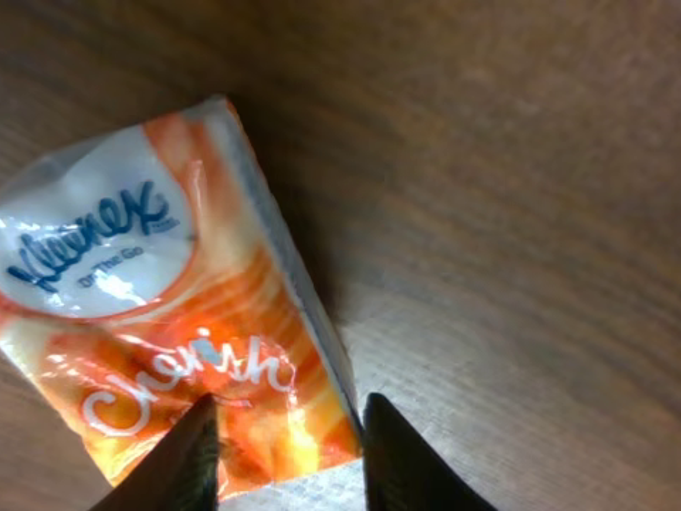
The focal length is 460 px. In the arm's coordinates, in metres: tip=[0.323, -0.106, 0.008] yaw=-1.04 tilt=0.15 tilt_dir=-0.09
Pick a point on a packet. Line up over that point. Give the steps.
Packet: at (121, 267)
Going straight down, the gripper lands at: (290, 419)
Offset right in the image ≈ -0.029 m
Offset up in the image ≈ 0.036 m
Image right, in the arm's axes = (cos(yaw), sin(yaw)) = (cos(-1.04), sin(-1.04)) = (0.506, -0.862)
Image up, in the arm's axes = (-sin(yaw), cos(yaw)) = (0.862, 0.506)
Move = offset right × image right + offset up × image up = -0.029 × (0.506, -0.862) + 0.036 × (0.862, 0.506) = (0.016, 0.043) m
Goal = tip + move = (0.323, -0.106) + (0.016, 0.043) = (0.339, -0.063) m
Length of the move = √(0.016² + 0.043²) = 0.046 m
Lined up already (within 0.02 m)? 0.046 ≥ 0.02, so no
